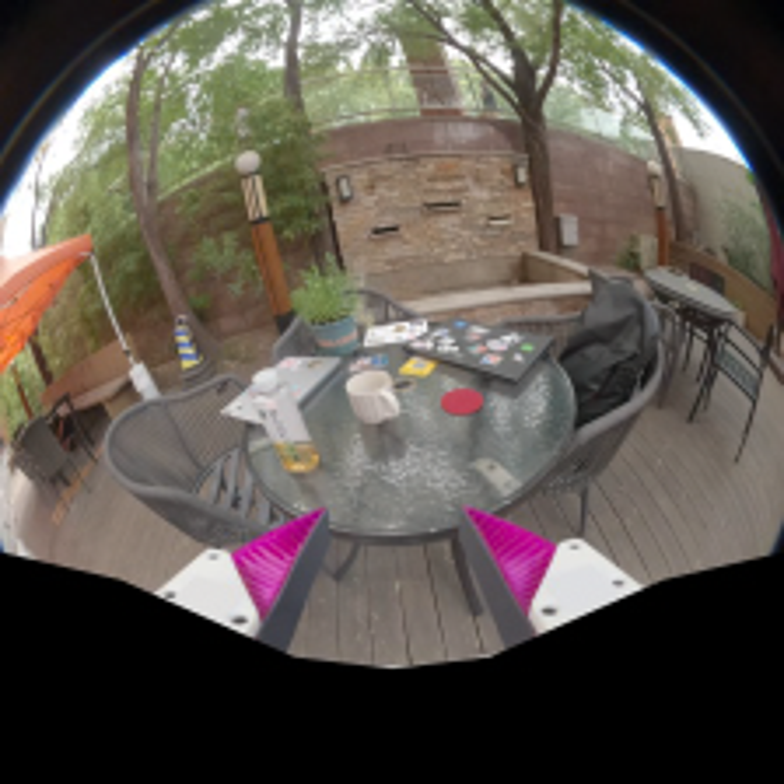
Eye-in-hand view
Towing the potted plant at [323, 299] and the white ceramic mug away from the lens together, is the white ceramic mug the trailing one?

yes

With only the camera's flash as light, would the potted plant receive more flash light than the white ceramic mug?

no

